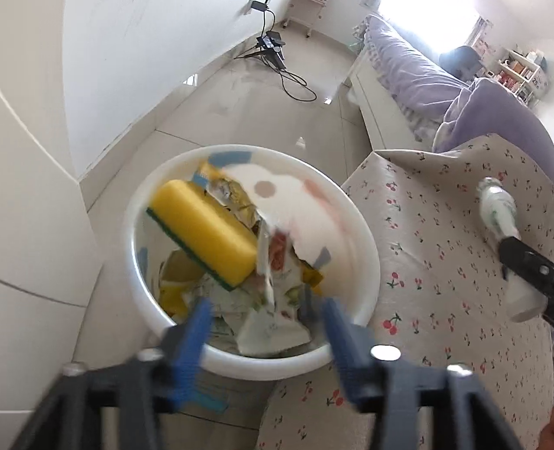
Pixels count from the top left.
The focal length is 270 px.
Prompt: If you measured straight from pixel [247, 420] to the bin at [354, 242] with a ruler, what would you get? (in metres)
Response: 0.348 m.

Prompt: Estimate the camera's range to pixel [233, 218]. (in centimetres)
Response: 19.1 cm.

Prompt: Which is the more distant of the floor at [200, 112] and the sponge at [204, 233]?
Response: The floor.

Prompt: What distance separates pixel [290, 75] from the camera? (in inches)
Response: 49.6 in.

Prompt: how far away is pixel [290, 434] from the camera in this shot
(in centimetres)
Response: 15.5 cm.

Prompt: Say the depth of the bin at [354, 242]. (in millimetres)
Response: 219 mm.

